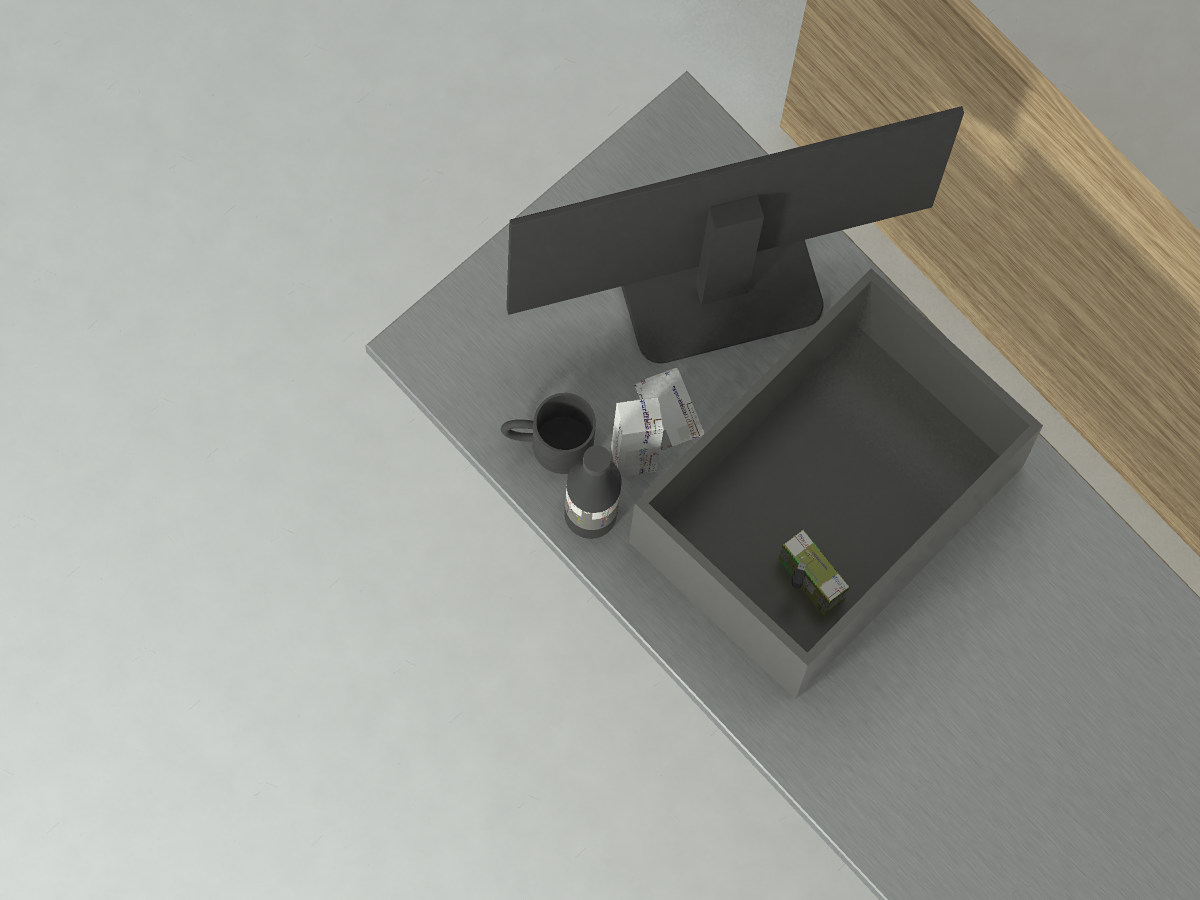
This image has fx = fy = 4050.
Q: What's the z-distance of the mug seen at x=557, y=431 from the camera, in meters? Format: JSON
A: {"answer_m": 4.62}
Q: Measure the straight-line distance from the bottle seen at x=592, y=494 to the mug seen at x=557, y=431. Answer in meters. Format: JSON
A: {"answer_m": 0.20}
Q: How far do you reckon the point at x=580, y=527 is from the box seen at x=637, y=436, in meters? Format: JSON
A: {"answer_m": 0.15}
Q: In this picture, how far from the camera is the bottle seen at x=592, y=494, in meters? Format: JSON
A: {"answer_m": 4.44}
Q: Tell me how far it is between the point at x=582, y=575 and the plug seen at x=799, y=576. Answer in meters. Format: JSON
A: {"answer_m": 0.26}
Q: please estimate depth for the box seen at x=637, y=436
Answer in meters. Format: JSON
A: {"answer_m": 4.46}
Q: How far into the scene is the point at x=939, y=500, counting from the camera, in meters? Format: JSON
A: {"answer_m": 4.62}
